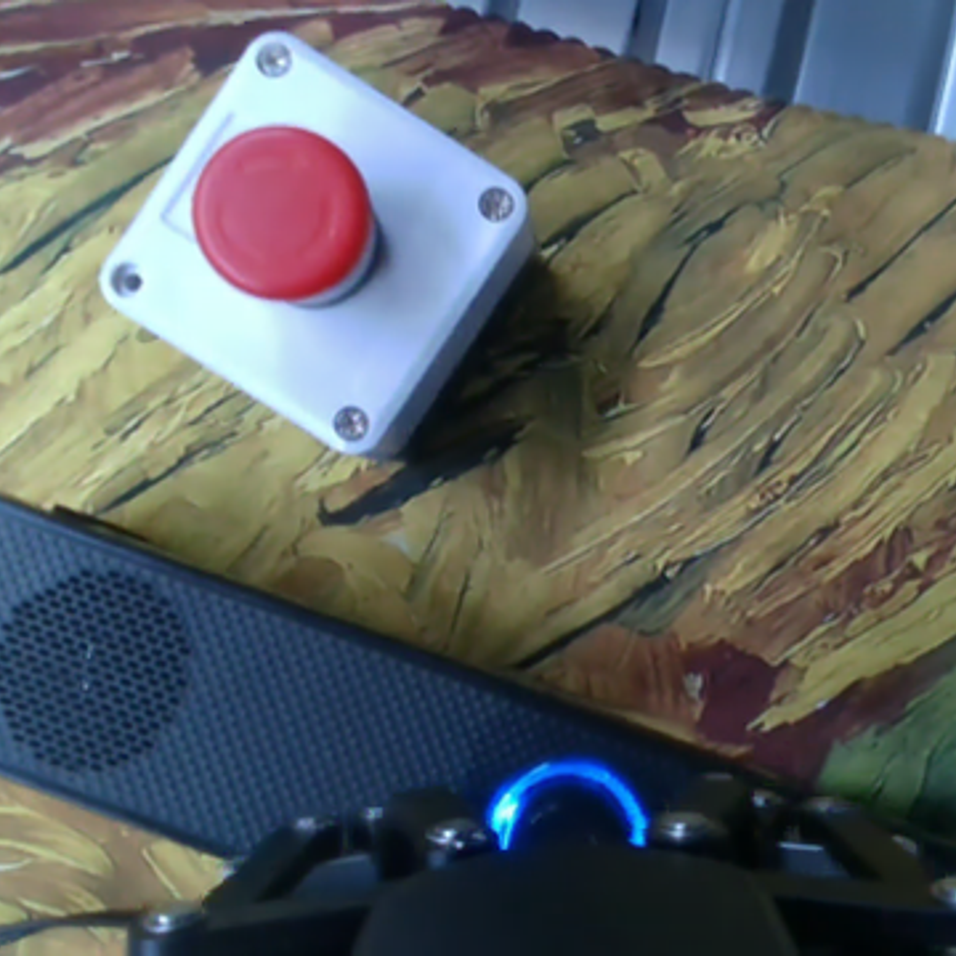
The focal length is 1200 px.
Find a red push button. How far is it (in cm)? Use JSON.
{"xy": [285, 227], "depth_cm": 22.9}
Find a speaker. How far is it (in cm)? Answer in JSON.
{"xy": [126, 681], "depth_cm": 27.0}
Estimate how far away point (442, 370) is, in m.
0.275
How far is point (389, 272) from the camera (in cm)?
25.8
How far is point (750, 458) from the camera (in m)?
0.323
